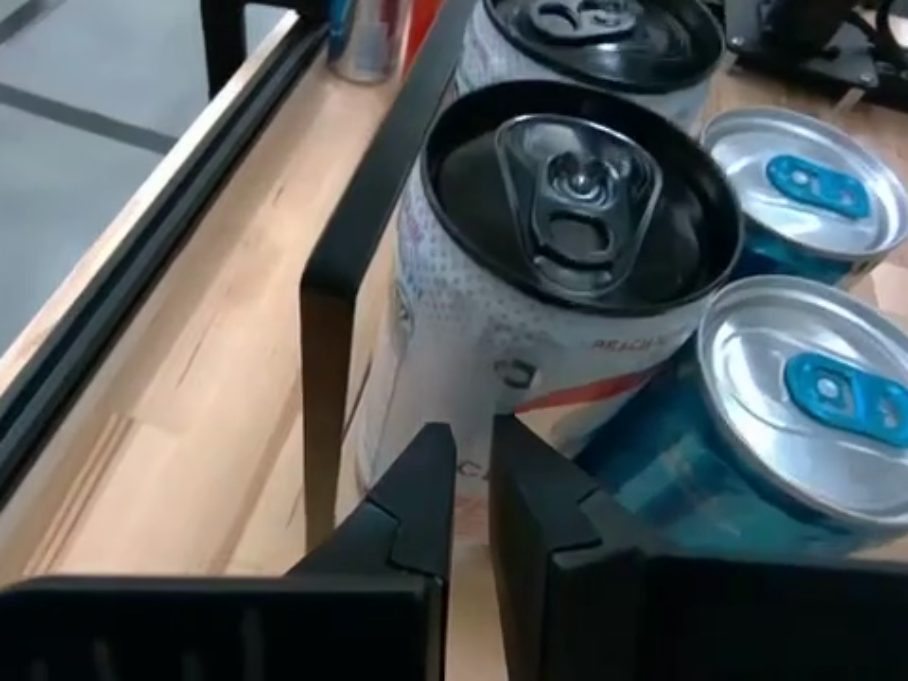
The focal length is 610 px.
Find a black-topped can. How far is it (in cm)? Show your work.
Position in the image: (640, 48)
Endpoints: (469, 30), (715, 69)
Apparent span = √((715 - 469)² + (69 - 30)²) = 249 px
Actual span ≈ 5.4 cm
Depth = focal length · actual span / apparent span = 610 · 5.4 / 249 = 13.2 cm
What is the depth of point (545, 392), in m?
0.10
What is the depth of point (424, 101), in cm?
13.7
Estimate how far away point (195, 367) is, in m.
0.30
